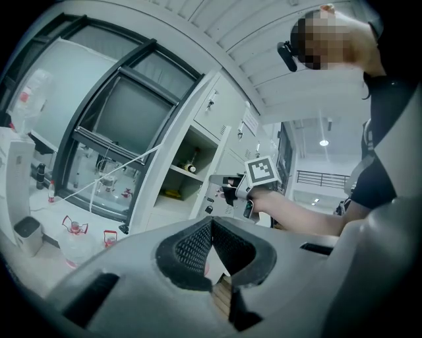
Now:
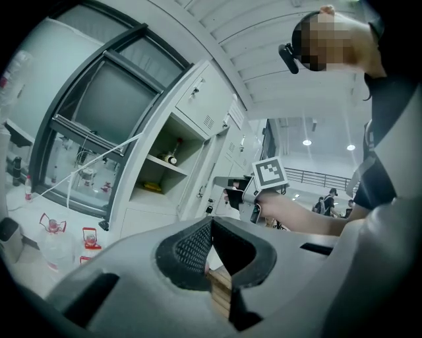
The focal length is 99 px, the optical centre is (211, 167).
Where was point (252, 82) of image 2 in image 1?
[262, 87]
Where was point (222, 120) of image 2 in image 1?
[237, 128]
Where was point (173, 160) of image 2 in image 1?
[192, 168]
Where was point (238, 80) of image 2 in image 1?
[249, 86]
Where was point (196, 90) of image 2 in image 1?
[211, 102]
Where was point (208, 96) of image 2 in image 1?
[222, 106]
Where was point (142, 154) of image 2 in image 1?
[166, 164]
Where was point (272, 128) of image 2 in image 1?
[287, 130]
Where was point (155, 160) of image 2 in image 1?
[177, 169]
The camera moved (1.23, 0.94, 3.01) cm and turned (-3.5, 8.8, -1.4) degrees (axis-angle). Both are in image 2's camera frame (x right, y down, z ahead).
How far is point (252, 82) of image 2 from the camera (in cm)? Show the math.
Same point in image 1: (262, 87)
Lens distortion: too large to triangulate
Estimated depth ≈ 133.9 cm
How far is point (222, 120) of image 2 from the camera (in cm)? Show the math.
Same point in image 1: (237, 128)
Lens distortion: small
Without the rotation = (237, 128) rotated by (3.5, -8.8, 1.4) degrees = (223, 123)
Disparity in y = 123 - 120 = 3 px, too small to triangulate
Estimated depth ≈ 64.1 cm
